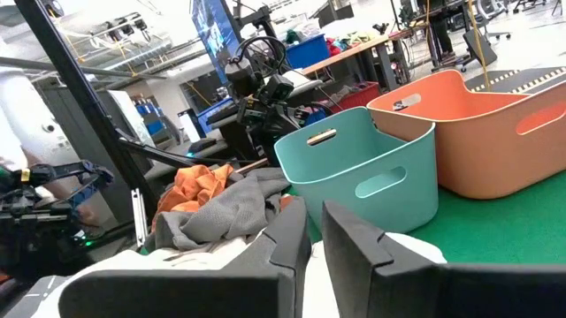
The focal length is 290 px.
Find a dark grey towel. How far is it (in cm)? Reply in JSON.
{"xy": [234, 215], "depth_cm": 42.8}
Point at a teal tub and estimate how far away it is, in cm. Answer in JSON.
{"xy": [350, 177], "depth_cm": 31.1}
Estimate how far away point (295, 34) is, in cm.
261.4
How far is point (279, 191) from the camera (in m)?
0.61
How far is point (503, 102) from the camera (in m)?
0.45
